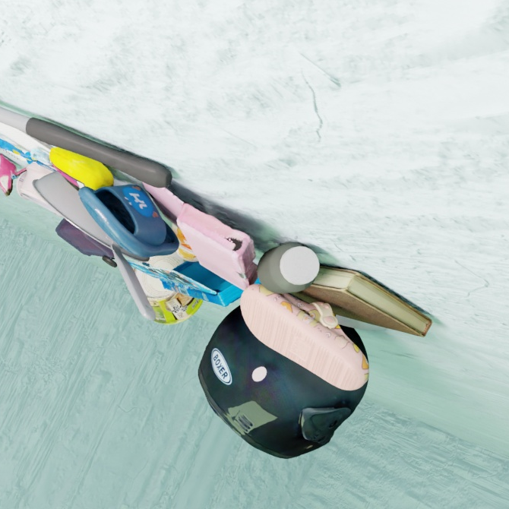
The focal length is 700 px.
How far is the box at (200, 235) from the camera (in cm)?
89.7
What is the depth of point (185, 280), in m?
1.143
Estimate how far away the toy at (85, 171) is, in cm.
90.2
